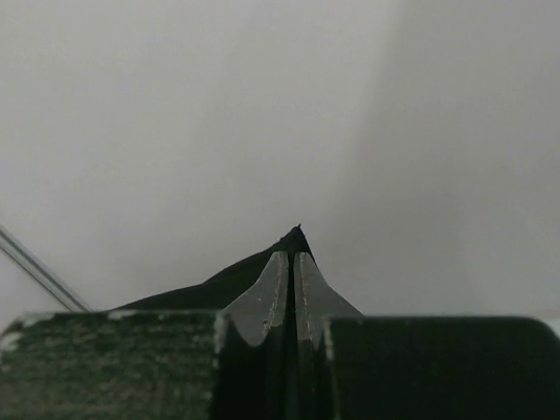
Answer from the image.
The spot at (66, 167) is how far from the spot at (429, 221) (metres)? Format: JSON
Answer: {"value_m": 0.653}
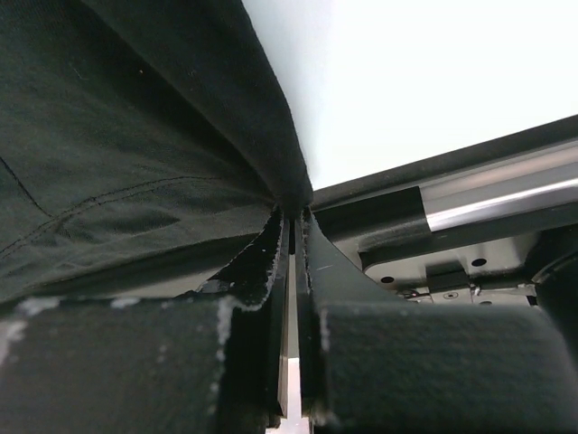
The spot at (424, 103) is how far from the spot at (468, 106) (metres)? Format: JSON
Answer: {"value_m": 0.018}
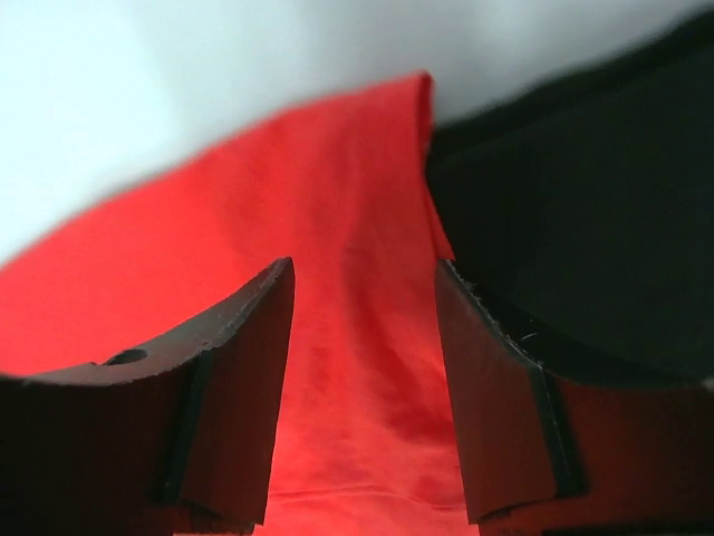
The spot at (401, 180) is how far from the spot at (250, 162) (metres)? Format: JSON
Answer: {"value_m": 0.064}
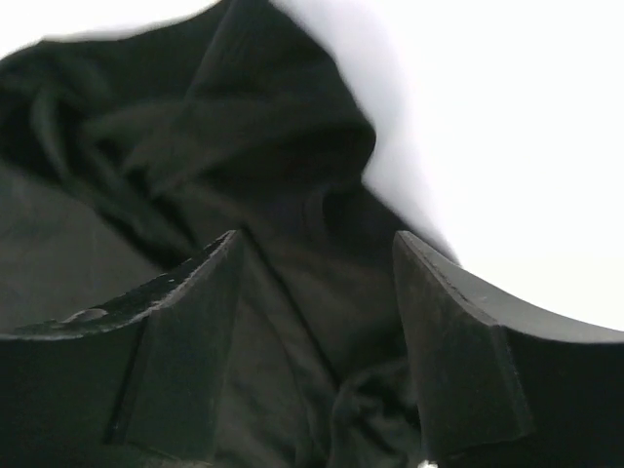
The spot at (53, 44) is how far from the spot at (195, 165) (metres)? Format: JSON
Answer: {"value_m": 0.093}
